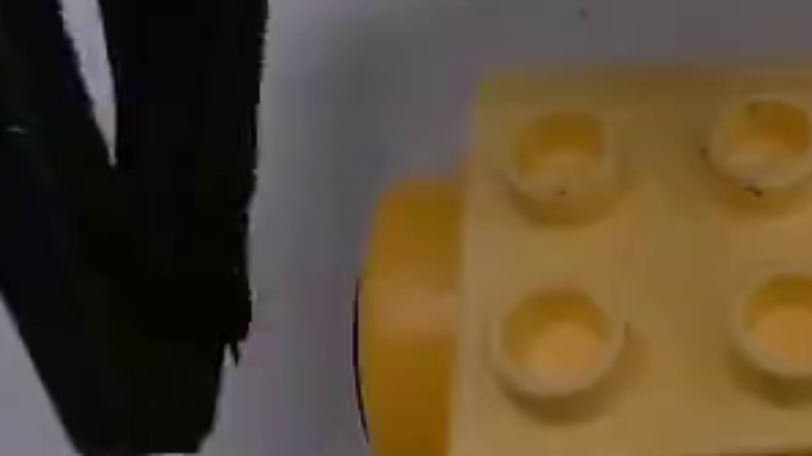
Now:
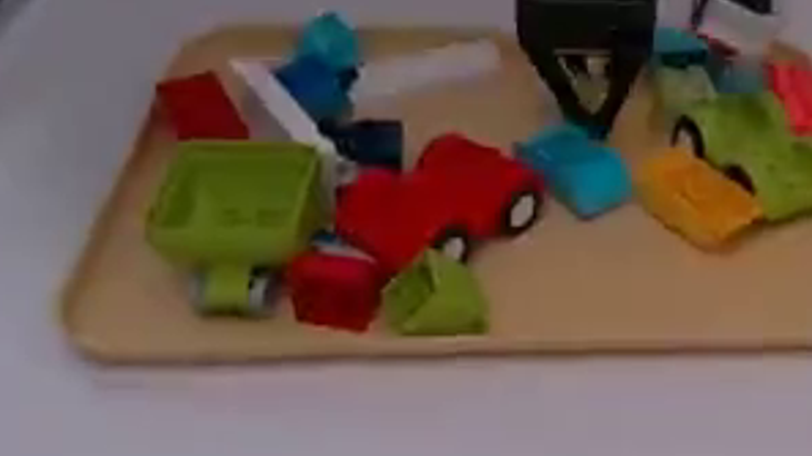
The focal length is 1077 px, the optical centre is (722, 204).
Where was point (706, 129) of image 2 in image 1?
out of view
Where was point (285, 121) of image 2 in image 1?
out of view
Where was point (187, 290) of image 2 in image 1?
out of view
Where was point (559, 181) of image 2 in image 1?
out of view
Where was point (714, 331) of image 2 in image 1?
out of view
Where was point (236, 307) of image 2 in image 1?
out of view
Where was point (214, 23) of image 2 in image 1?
out of view
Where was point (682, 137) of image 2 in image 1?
out of view
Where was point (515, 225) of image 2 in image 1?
out of view
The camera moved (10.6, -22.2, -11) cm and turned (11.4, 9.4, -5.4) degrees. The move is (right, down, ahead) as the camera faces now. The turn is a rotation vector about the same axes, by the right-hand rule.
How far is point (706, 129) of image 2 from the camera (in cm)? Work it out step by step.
In image 1: out of view, so can't triangulate
Depth by eye ~ 58.4 cm
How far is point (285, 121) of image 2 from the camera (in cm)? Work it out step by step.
In image 1: out of view, so can't triangulate
Depth by eye ~ 52.3 cm
